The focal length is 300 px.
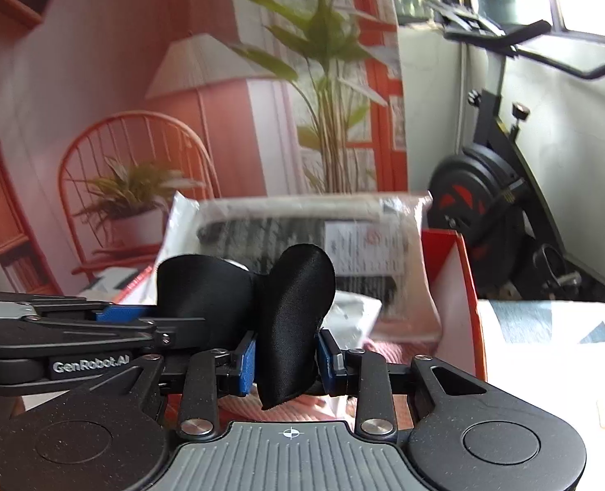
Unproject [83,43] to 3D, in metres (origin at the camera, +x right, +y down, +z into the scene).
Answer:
(-0.481, -0.472, 0.439)

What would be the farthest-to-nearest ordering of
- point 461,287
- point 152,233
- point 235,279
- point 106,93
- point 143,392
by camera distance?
point 152,233 → point 106,93 → point 461,287 → point 235,279 → point 143,392

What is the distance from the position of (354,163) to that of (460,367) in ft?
2.10

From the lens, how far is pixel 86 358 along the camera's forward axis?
89mm

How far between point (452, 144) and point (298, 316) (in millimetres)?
1271

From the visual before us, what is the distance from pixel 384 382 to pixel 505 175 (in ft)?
2.84

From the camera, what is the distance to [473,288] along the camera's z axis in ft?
0.68

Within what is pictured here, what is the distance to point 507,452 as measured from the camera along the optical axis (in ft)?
0.13

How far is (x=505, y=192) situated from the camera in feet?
2.29

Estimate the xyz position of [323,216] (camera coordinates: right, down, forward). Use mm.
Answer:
(20, -28, 296)

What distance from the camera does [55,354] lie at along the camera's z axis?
0.08 metres

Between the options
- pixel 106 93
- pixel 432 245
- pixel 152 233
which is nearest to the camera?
pixel 432 245

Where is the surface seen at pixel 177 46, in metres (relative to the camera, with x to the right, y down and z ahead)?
(-0.262, -0.439, 0.518)

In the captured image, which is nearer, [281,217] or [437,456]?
[437,456]

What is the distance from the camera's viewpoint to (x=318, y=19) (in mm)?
561

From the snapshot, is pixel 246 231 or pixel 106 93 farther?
pixel 106 93

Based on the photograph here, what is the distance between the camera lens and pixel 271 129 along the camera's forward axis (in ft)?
2.19

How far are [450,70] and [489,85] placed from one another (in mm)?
429

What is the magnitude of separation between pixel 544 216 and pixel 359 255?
2.215 ft

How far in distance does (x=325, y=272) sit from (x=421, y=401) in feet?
0.29

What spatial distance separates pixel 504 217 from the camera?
0.73 metres

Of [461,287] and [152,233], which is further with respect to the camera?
[152,233]

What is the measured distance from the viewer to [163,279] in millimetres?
178
